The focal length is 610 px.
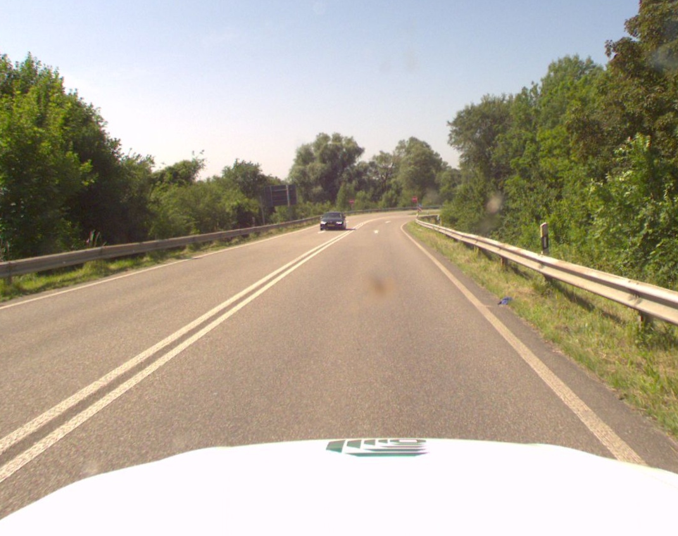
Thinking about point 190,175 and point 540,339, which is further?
point 190,175

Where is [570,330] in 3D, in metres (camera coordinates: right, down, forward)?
(2.67, 0.69, 7.00)

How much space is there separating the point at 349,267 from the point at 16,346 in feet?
31.7

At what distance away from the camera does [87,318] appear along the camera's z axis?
369 inches

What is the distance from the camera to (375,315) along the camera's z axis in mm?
8928

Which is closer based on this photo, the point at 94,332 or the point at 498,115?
the point at 94,332

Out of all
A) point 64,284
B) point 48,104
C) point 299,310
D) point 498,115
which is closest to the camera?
point 299,310

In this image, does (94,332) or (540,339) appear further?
(94,332)

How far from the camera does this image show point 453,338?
7.25 m

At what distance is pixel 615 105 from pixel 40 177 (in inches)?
796

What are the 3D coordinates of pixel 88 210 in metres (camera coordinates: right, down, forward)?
(-11.22, -2.63, 28.13)

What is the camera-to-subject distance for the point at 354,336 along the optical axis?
749 centimetres

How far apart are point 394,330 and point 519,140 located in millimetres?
55704

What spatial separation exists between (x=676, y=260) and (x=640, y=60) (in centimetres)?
1105

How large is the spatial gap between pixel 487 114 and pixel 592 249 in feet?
167

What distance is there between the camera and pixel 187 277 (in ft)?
48.6

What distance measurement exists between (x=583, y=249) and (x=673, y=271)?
17.1 ft

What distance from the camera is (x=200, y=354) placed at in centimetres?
680

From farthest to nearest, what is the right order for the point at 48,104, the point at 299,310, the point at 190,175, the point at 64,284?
the point at 190,175
the point at 48,104
the point at 64,284
the point at 299,310

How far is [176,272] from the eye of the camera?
16.4 m

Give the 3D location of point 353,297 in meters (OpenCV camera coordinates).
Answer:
(0.28, 0.48, 10.78)

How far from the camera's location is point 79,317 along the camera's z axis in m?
9.53

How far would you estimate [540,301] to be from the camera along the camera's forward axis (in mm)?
9610
